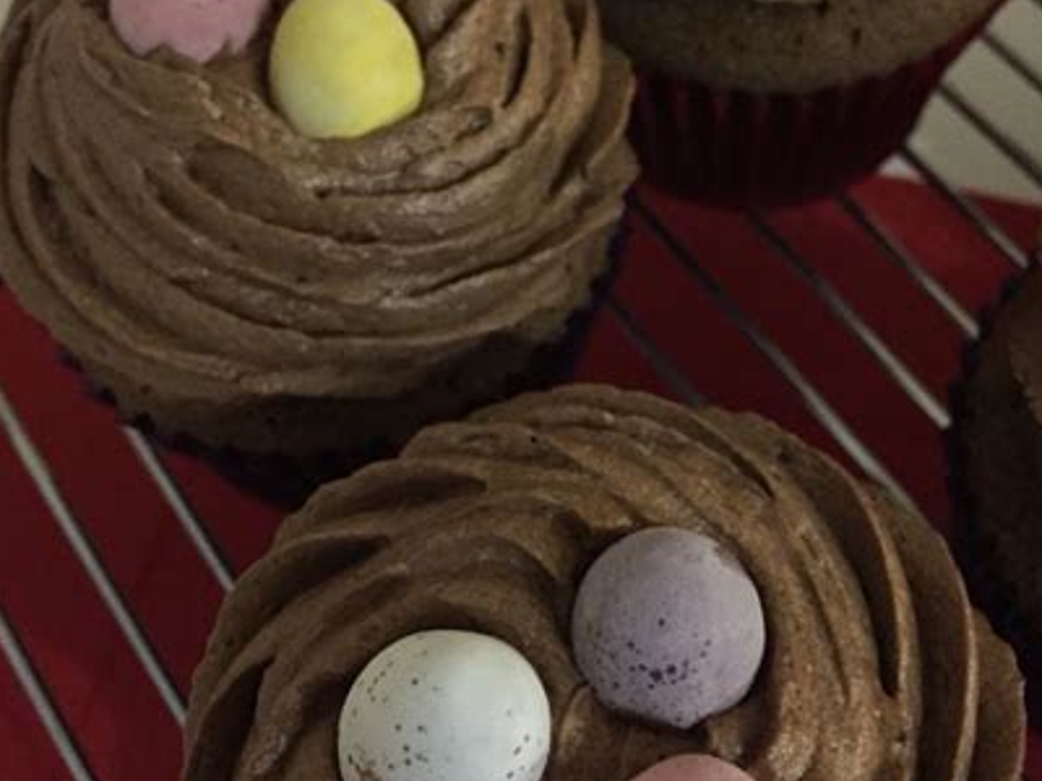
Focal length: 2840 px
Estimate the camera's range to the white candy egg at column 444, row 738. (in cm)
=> 24.2 cm
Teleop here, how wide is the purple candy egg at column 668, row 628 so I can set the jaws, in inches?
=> 0.7 in
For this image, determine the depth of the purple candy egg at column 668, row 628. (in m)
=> 0.246 m
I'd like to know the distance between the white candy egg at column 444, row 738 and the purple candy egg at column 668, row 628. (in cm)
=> 2.1 cm
